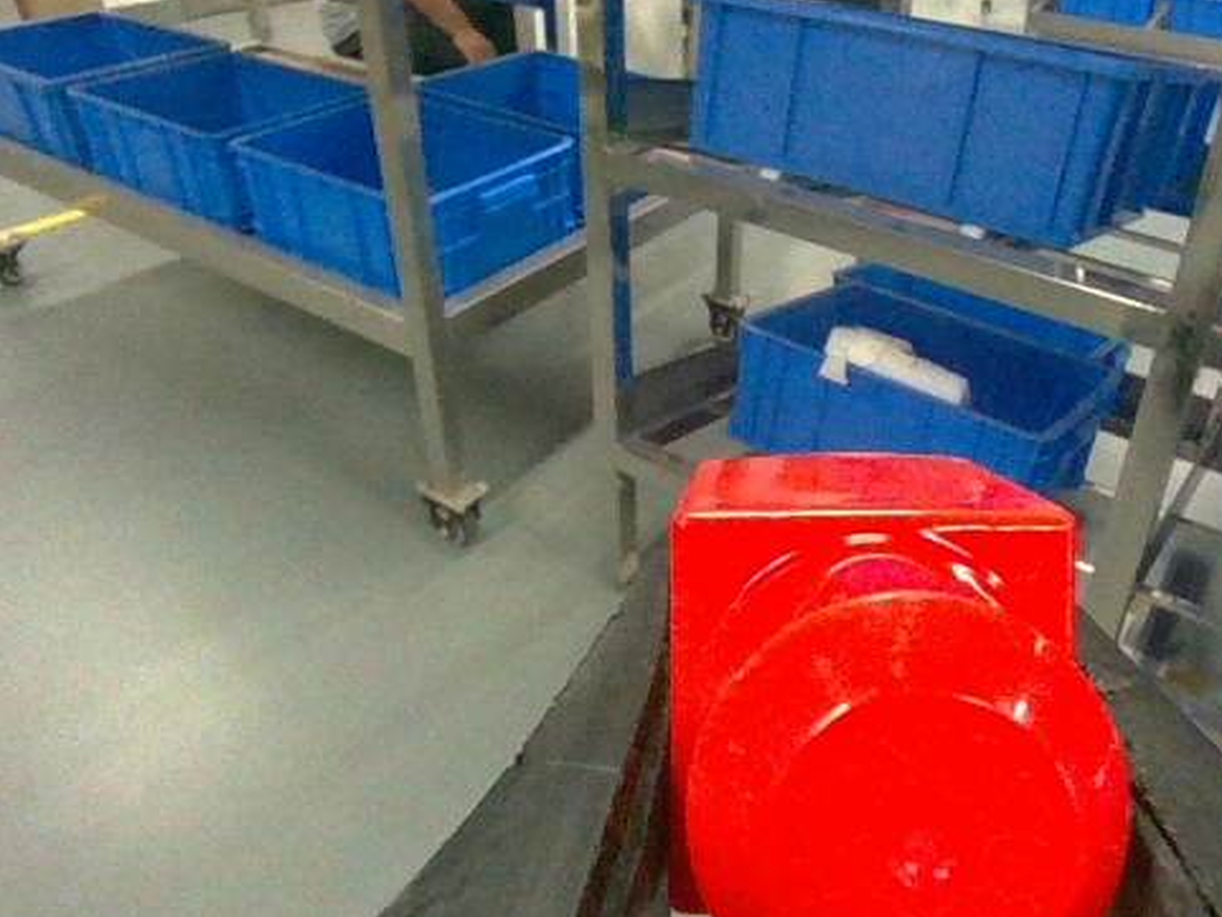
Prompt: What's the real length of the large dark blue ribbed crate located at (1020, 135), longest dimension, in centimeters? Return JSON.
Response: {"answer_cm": 51.0}

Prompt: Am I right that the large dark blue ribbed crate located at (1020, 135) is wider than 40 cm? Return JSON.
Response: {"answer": false}

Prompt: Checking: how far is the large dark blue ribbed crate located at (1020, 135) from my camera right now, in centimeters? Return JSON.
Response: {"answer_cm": 93.9}

